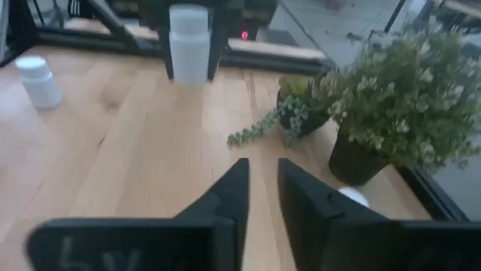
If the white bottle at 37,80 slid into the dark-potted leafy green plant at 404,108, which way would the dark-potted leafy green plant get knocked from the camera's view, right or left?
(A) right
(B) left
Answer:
A
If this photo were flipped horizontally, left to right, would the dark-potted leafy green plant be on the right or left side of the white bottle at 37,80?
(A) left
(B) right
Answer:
A
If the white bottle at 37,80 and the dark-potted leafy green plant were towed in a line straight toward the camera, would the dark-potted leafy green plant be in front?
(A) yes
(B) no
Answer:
A
